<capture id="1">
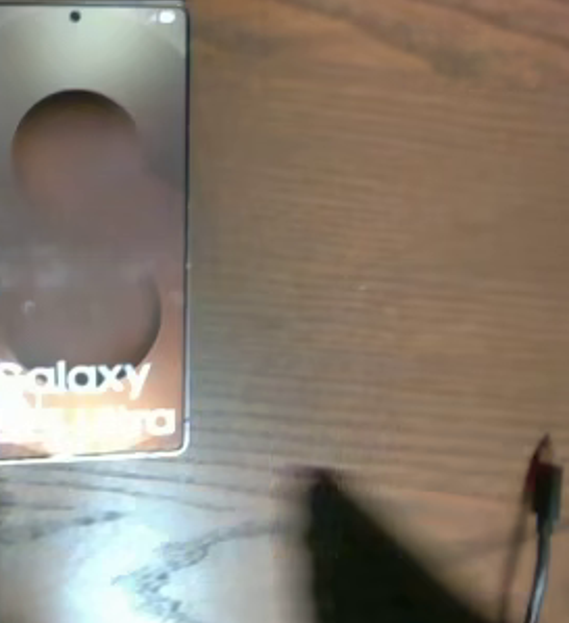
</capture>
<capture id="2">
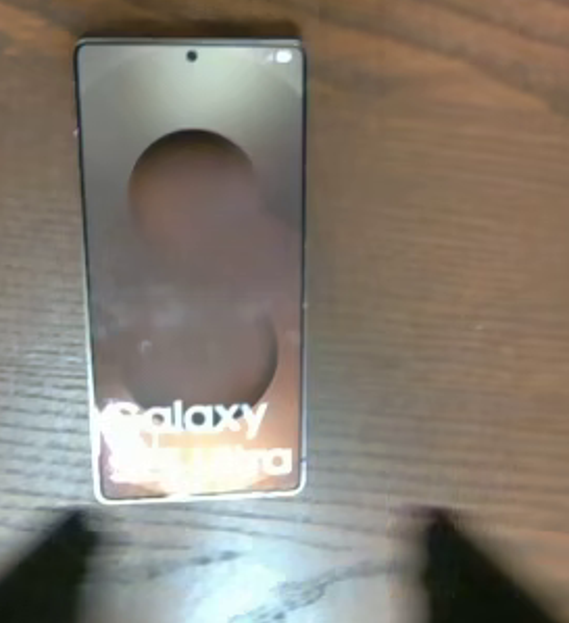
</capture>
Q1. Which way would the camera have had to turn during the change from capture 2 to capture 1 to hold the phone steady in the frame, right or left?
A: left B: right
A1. A

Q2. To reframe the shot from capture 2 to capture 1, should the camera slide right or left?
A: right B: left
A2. A

